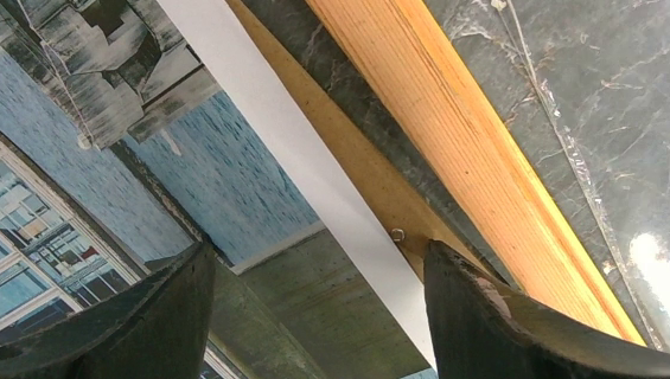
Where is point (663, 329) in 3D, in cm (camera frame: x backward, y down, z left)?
(-17.0, 4.6, -10.8)

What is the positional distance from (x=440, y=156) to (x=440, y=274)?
1.14 inches

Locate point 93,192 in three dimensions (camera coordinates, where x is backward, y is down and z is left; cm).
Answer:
(-14.5, 0.1, 6.9)

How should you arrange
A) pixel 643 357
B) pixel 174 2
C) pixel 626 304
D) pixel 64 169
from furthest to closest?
pixel 626 304
pixel 64 169
pixel 174 2
pixel 643 357

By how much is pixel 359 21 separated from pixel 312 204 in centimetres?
5.5

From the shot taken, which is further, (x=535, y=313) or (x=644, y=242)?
(x=644, y=242)

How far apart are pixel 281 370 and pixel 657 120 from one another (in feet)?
0.45

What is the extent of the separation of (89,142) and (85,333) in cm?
7.2

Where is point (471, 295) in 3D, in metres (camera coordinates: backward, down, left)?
(-0.102, 0.021, -0.027)

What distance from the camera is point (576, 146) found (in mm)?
141

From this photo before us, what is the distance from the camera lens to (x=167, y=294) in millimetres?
103

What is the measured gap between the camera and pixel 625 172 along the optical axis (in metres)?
0.14

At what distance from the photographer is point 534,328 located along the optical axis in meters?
0.09

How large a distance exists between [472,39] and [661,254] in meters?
0.09

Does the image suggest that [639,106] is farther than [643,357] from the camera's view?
Yes

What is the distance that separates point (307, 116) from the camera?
13.3 centimetres

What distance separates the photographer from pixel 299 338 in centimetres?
16.8

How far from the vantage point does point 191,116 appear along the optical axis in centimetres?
13.4

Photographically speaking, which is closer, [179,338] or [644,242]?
[179,338]

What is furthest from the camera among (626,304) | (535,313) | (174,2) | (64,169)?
(626,304)

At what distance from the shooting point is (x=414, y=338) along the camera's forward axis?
0.548 ft

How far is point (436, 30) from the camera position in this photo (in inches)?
4.79

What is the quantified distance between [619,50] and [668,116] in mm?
24
